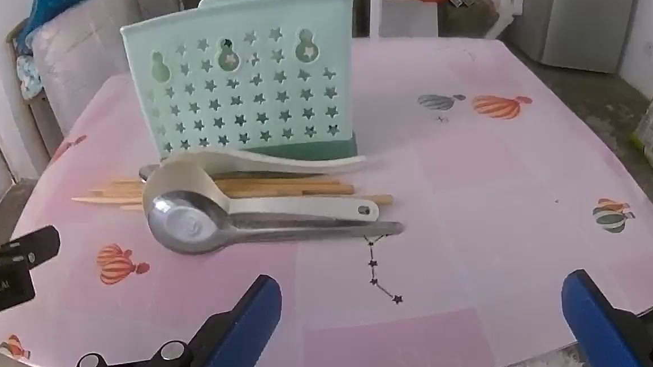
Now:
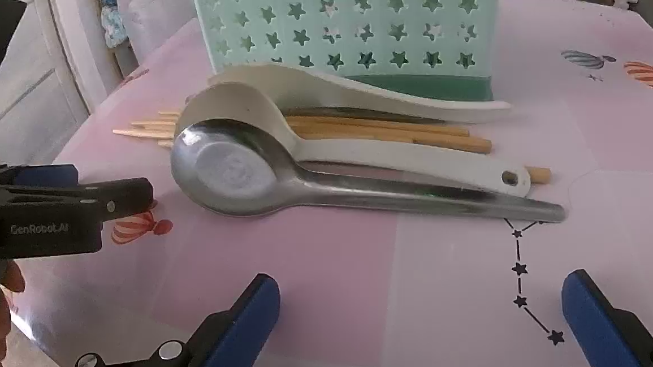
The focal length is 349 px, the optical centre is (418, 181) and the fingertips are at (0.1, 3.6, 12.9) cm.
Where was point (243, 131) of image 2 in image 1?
[192, 197]
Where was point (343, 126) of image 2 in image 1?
[255, 185]
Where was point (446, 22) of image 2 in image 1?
[317, 106]
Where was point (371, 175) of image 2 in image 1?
[277, 218]
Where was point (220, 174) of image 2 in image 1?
[181, 228]
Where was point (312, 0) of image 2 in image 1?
[225, 97]
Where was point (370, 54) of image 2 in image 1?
[267, 131]
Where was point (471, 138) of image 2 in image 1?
[341, 185]
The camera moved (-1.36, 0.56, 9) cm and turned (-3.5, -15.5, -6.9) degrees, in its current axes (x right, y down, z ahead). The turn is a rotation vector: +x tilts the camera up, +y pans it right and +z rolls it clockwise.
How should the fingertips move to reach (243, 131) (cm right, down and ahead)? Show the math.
Same point in image 1: (192, 197)
Lens distortion: too large to triangulate
Depth by eye ≈ 13.6 cm
Right of the camera ≈ -7.5 cm
Down from the camera ≈ -2.2 cm
Offset = (right, down, depth) - fingertips = (-7.5, -2.2, 13.6) - (0.1, 3.6, 12.9) = (-7.6, -5.8, 0.7) cm
Would closing now pinch that exact spot? no
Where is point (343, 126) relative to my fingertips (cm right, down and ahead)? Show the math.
Same point in image 1: (255, 185)
Lens distortion: small
Without the rotation = (255, 185) rotated by (3.5, 15.5, 6.9) degrees = (361, 151)
Shift in y = 151 - 126 = 25 px
Pixels from centre = 151 - 181 = -30 px
Depth = (focal length · move down - pixels from centre · move ahead) / shift = (349 · 0.56 - (-30) · 9) / 25 = (195.44 - (-270)) / 25 = 465.44 / 25 = 18.6 cm
Right of the camera = (x - centre x) · depth / focal length = (343 - 418) · 18.6 / 349 = -4.0 cm
Down from the camera = (y - centre y) · depth / focal length = (126 - 181) · 18.6 / 349 = -2.9 cm
Offset = (right, down, depth) - fingertips = (-4.0, -2.9, 18.6) - (0.1, 3.6, 12.9) = (-4.1, -6.5, 5.7) cm
Would closing now pinch that exact spot? no
